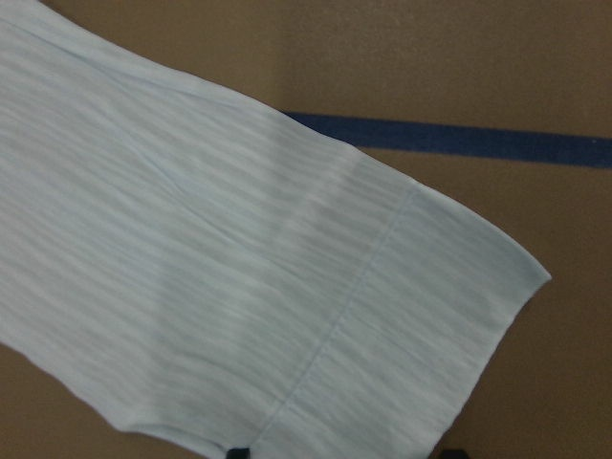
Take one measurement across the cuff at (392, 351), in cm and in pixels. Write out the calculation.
Physical size: about 4.9 cm
Edges: (340, 319), (467, 398)
Apparent size = sqrt((467 - 340)^2 + (398 - 319)^2) = 150 px
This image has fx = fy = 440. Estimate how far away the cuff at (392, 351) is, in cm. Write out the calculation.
Distance from the camera = focal length * physical size / apparent size = 440 * 4.9 / 150 = 14.4 cm
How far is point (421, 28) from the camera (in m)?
0.151
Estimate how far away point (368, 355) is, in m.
0.148
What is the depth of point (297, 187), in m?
0.152
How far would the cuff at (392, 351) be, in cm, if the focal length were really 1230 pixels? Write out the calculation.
Distance from the camera = focal length * physical size / apparent size = 1230 * 4.9 / 150 = 40.2 cm
